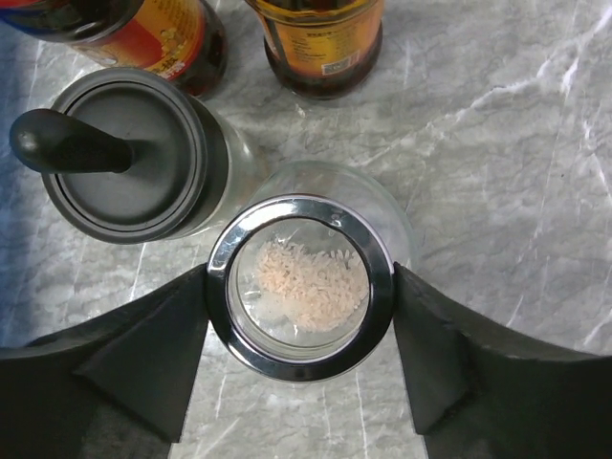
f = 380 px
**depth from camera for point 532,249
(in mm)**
roughly 228 mm

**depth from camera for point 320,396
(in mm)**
roughly 243 mm

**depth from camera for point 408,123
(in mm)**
roughly 228 mm

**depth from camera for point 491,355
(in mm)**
roughly 63 mm

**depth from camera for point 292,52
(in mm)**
roughly 163 mm

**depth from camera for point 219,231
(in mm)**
roughly 240 mm

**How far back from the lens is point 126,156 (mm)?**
roughly 122 mm

